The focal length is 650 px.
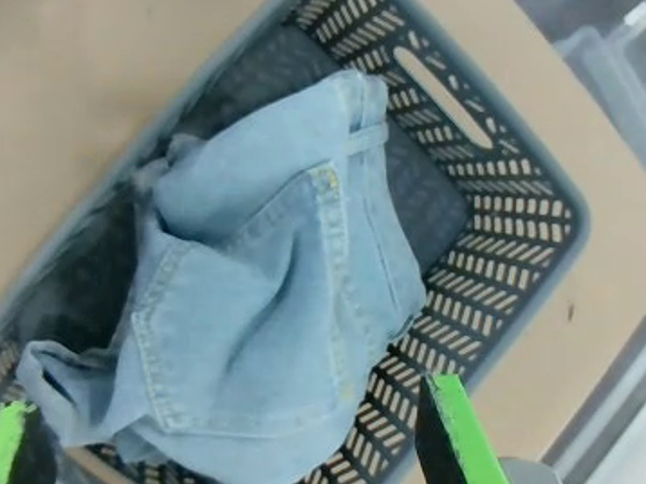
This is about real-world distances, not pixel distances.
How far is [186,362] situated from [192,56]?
205 millimetres

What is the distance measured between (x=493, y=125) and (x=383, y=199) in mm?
77

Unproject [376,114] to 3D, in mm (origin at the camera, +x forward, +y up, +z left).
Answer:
(364, 72, -30)

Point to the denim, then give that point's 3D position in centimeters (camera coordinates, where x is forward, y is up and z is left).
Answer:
(269, 318), at (31.0, -3.6, 2.6)

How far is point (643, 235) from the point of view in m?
0.524

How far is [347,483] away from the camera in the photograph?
14.17 inches

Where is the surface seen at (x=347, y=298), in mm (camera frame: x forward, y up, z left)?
(318, -28, -12)

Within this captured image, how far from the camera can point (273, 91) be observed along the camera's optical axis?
0.422 meters

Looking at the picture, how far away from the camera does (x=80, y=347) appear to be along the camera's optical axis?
1.315ft

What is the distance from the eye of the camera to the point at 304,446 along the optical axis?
1.067 ft

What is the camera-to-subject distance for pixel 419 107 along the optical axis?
1.315ft

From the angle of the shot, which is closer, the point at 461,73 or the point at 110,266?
the point at 461,73

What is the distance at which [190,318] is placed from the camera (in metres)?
0.304

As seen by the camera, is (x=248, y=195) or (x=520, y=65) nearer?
(x=248, y=195)

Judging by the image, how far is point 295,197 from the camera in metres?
0.309

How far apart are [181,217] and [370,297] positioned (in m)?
0.114

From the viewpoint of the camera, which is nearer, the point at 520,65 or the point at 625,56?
the point at 520,65

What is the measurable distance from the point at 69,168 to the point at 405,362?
0.802 ft
